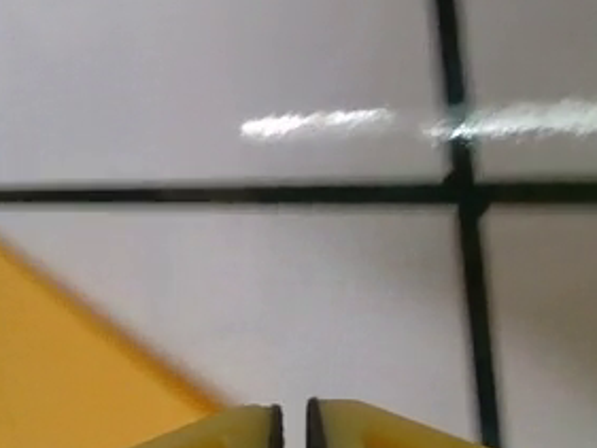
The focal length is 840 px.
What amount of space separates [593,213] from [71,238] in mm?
89

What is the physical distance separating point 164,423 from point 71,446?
0.088ft

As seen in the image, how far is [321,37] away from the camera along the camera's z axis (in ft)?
0.360

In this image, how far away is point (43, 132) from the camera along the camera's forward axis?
14.5 centimetres

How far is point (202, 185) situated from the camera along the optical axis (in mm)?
127

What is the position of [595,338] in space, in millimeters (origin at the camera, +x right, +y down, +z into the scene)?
(35, 13, 100)

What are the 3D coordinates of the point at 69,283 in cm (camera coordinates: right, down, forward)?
(-4.1, 1.0, 15.0)

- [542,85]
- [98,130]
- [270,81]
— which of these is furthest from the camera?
[98,130]

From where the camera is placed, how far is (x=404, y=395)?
11.7 centimetres

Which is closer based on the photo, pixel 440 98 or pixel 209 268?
pixel 440 98

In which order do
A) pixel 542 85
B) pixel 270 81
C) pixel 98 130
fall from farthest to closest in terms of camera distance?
1. pixel 98 130
2. pixel 270 81
3. pixel 542 85

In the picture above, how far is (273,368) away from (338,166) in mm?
34

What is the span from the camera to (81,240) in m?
0.145

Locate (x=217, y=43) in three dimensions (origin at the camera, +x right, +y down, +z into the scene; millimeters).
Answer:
(-12, -26, 119)

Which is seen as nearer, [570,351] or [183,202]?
[570,351]

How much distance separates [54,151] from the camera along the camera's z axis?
0.473 ft

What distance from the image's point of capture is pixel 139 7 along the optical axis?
0.126 meters

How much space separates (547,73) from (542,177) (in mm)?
12

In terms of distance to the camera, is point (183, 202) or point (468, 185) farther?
point (183, 202)

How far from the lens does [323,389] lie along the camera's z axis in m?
0.124

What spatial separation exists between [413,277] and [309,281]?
0.017m

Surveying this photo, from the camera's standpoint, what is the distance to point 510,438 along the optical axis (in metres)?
0.109

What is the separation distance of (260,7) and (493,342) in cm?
5.4
